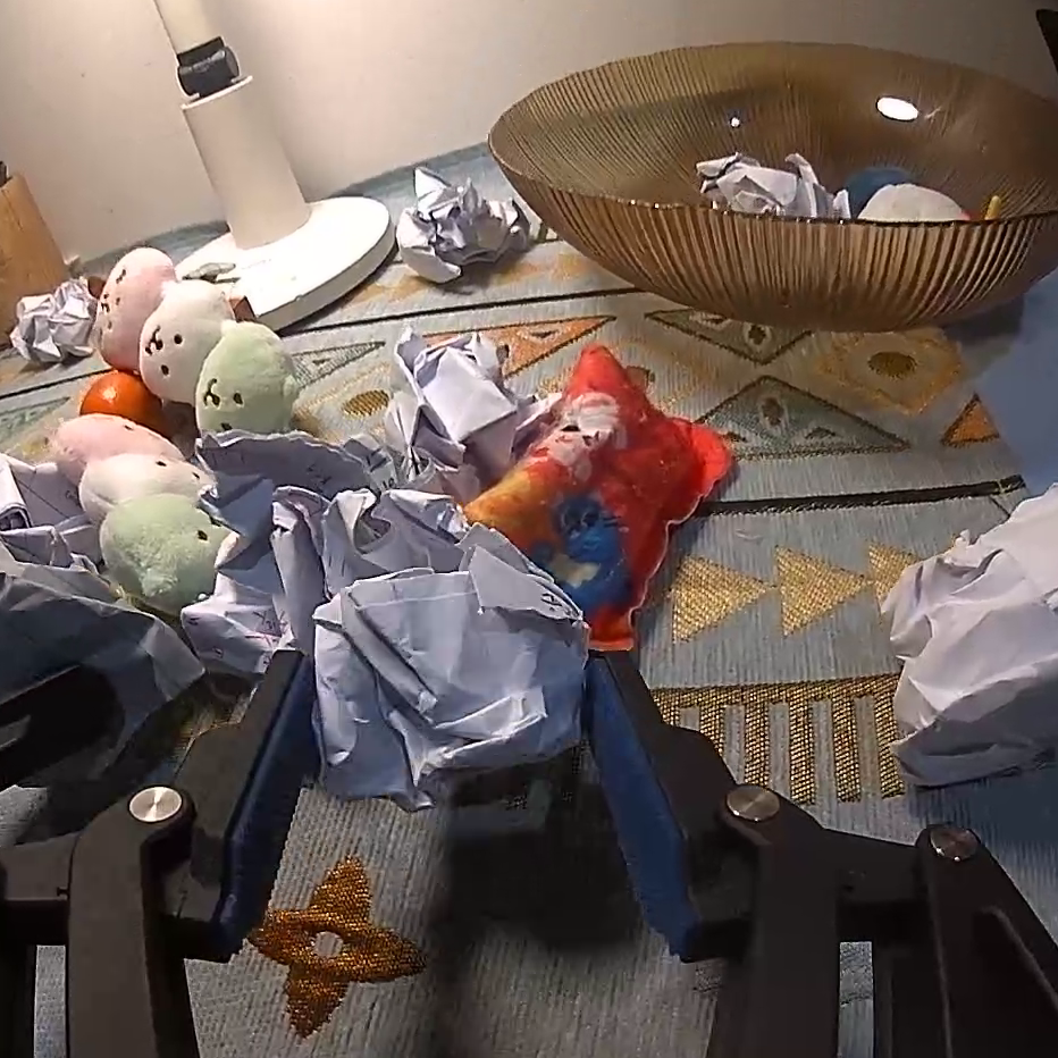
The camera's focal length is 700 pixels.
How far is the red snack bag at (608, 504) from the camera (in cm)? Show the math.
True size ≈ 4.6 cm
Opposite edges: (526, 440), (668, 550)
Size in pixels = √((668 − 526)² + (550 − 440)²) = 180 px
Depth = focal length × true size ÷ size in pixels = 700 × 4.6 ÷ 180 = 17.9 cm
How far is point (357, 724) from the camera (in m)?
0.11
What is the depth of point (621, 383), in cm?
18.4
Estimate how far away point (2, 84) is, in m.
0.41
